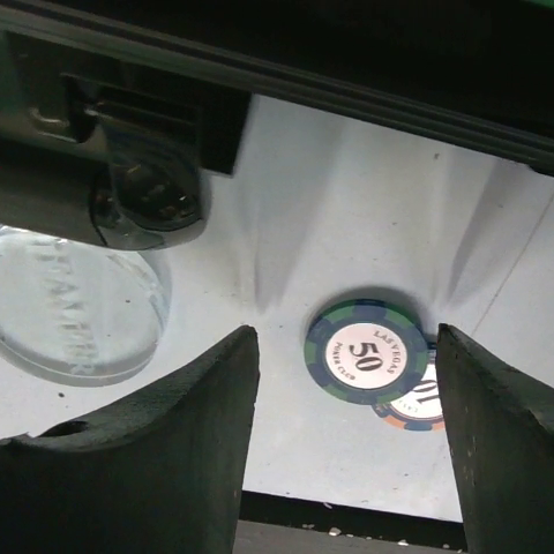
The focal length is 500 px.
the blue-green chip @ (366,349) side-to-side offset: Right 0.6 centimetres
depth of the blue-green chip @ (366,349): 16.0 centimetres
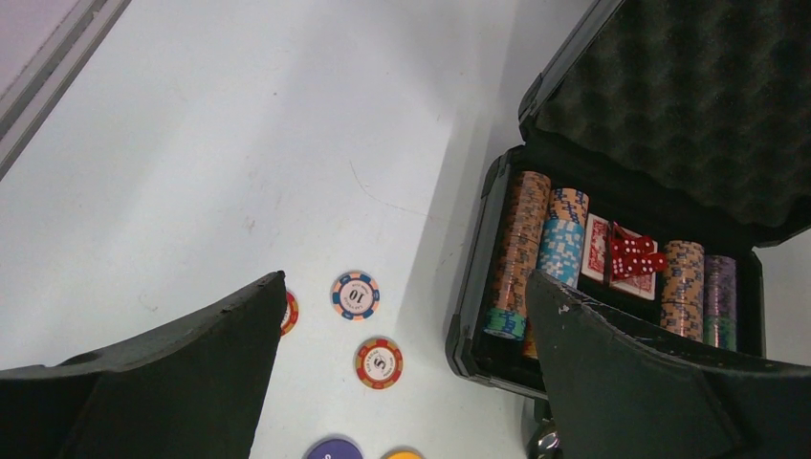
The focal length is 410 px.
the case @ (666,107) side-to-side offset: Right 22.5 centimetres
depth of the case @ (666,107): 35.3 centimetres
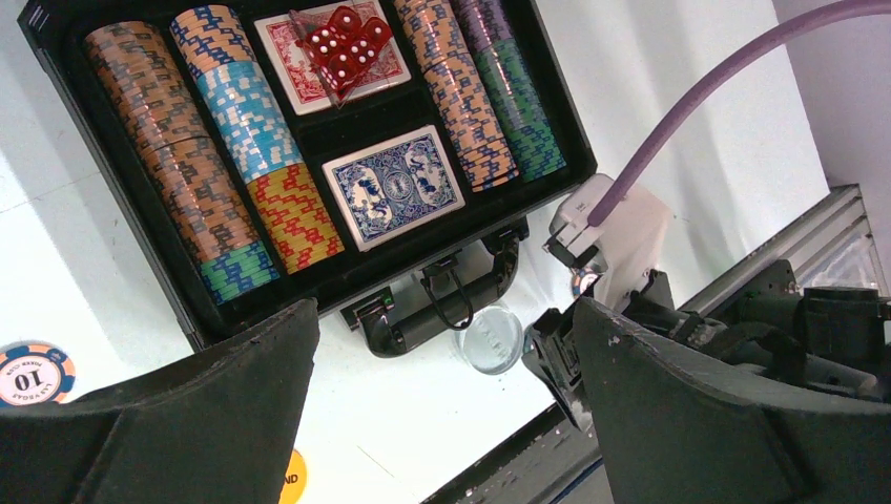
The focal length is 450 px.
the case @ (335,131) side-to-side offset: Left 7.7 centimetres
depth of the case @ (335,131): 31.5 centimetres
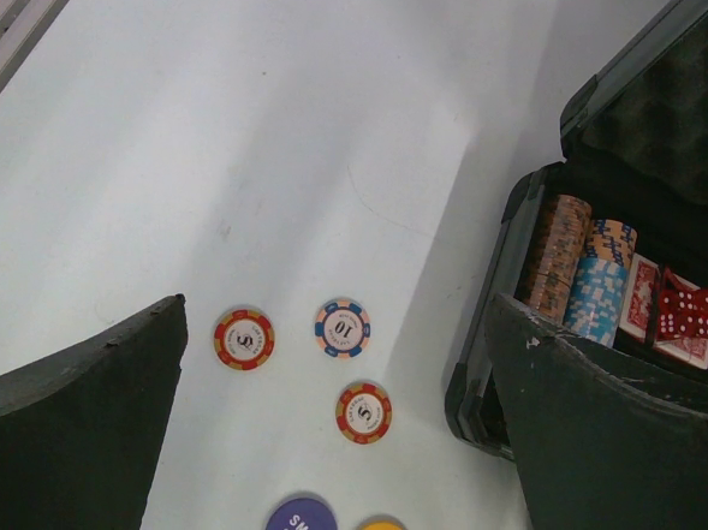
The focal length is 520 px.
the case @ (704,120) side-to-side offset: Right 25.2 centimetres
depth of the case @ (704,120): 35.0 centimetres
